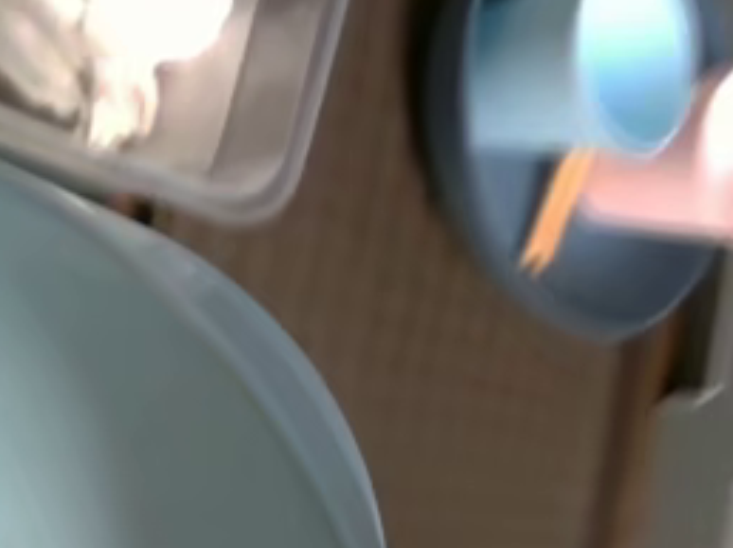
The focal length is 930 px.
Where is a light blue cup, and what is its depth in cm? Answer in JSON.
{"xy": [620, 72], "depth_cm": 38.7}
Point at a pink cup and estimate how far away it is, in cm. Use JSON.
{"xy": [703, 194], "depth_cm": 39.5}
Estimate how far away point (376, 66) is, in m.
0.380
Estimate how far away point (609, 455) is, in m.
0.499
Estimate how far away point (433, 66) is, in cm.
37.3
